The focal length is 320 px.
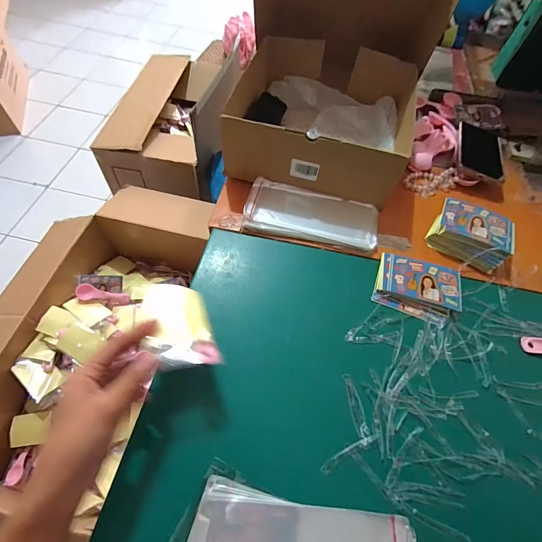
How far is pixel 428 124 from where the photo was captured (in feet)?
1.981

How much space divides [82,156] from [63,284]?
42.78 inches

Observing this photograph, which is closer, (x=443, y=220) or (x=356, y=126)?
(x=443, y=220)

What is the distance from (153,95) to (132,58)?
148.4cm

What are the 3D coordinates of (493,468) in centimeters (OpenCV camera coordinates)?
(22.0, 19.5, 31.3)

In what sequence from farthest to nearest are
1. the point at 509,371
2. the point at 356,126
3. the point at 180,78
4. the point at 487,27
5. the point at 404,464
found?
the point at 180,78 > the point at 487,27 > the point at 356,126 > the point at 509,371 > the point at 404,464

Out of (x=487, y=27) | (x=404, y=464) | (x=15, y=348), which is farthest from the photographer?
(x=487, y=27)

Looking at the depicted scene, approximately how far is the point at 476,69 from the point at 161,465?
1008 millimetres

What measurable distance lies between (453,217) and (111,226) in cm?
77.6

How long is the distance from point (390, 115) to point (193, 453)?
0.607 meters

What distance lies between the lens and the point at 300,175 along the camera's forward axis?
1.521 ft

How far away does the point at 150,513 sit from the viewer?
29.5 centimetres

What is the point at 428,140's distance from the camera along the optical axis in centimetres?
57.3

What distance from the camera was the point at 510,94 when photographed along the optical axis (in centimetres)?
68.7

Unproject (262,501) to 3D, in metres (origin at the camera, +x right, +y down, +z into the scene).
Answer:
(-0.008, 0.213, 0.292)

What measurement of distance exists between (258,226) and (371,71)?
0.356 m

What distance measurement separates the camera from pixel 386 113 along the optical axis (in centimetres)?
57.5

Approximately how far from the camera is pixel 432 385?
35.4 centimetres

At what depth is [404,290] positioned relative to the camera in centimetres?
40.6

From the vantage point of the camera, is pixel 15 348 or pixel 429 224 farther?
pixel 15 348

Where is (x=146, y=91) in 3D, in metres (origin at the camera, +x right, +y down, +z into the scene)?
(-0.408, -0.591, 1.042)

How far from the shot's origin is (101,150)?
94.0cm

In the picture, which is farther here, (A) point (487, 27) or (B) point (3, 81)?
(B) point (3, 81)
